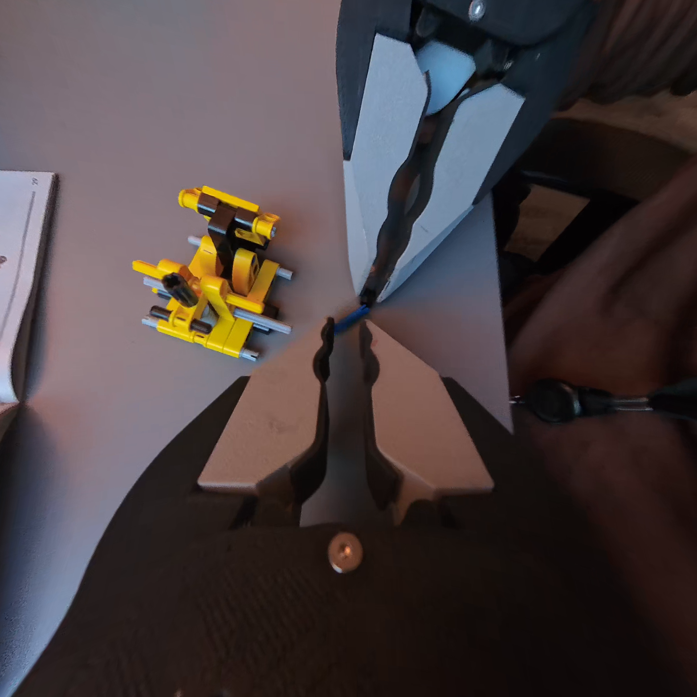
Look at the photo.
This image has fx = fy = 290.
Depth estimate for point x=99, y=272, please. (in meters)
About 0.146 metres
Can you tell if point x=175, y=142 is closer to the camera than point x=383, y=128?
No
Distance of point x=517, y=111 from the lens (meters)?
About 0.118 metres
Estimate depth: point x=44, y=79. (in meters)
About 0.168 metres
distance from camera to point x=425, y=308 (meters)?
About 0.172 metres
